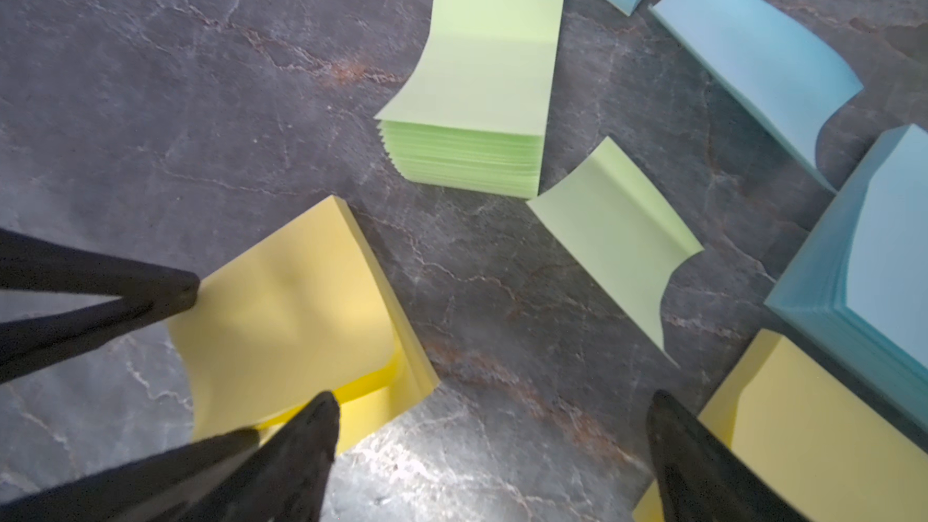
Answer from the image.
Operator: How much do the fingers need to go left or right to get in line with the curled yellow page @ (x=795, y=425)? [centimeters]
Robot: 9.5 cm to the right
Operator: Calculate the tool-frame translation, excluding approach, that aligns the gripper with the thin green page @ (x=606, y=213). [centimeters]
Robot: 4.3 cm to the right, 2.9 cm up
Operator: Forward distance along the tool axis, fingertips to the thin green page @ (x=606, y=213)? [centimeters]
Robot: 5.7 cm
